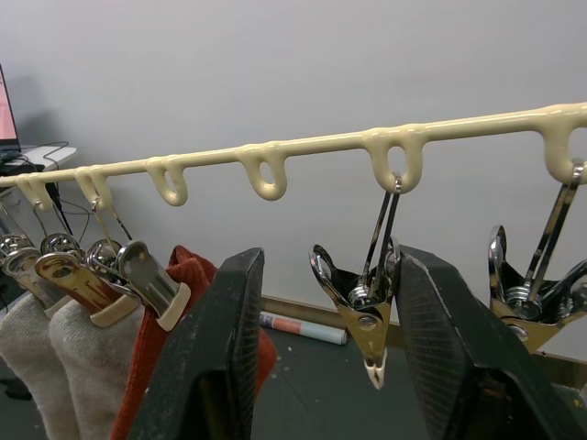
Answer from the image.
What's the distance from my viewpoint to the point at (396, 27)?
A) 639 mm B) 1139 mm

A

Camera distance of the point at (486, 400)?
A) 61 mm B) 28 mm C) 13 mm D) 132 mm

A

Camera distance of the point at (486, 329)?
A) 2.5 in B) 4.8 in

A

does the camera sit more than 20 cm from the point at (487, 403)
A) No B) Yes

A

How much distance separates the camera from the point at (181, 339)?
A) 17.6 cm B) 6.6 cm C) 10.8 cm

B

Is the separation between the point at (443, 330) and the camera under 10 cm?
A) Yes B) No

A

